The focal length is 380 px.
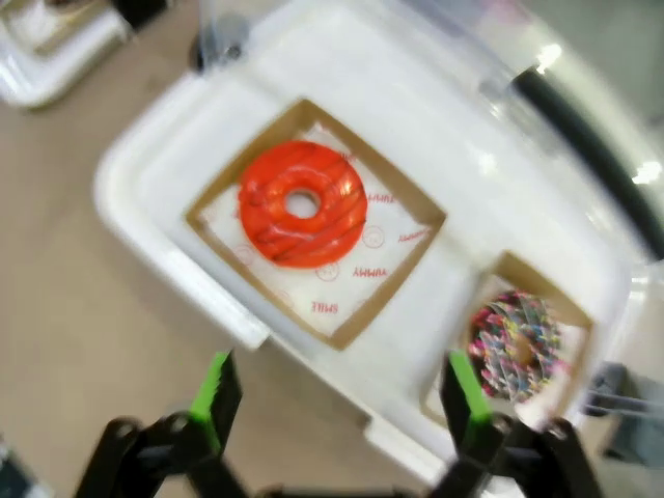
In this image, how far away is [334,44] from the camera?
11.89 inches

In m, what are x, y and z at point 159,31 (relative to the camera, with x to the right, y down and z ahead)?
(-0.168, -0.218, 0.290)

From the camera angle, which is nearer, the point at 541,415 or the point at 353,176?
the point at 353,176

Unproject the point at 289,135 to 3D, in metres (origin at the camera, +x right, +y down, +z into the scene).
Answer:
(-0.032, -0.091, 0.270)

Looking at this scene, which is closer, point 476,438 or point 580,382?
point 476,438

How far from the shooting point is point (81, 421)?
239mm

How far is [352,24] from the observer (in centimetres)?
30.9

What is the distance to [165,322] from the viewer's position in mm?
262

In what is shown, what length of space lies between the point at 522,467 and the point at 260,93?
0.980ft

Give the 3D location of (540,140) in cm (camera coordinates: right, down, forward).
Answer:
(20.0, -11.3, 31.3)

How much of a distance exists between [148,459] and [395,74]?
33.2 cm

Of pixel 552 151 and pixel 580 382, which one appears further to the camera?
pixel 552 151

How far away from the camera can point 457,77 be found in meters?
0.319

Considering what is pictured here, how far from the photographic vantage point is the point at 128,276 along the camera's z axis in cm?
26.1

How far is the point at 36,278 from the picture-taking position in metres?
0.248

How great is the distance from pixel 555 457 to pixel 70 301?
1.060 feet

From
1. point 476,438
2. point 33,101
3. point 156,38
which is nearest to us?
point 476,438

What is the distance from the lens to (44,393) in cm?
23.6

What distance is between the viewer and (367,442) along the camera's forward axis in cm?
27.2

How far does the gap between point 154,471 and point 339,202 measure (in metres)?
0.198

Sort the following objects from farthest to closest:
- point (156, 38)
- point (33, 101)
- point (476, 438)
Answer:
point (156, 38) > point (33, 101) > point (476, 438)

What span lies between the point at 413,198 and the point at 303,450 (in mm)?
211
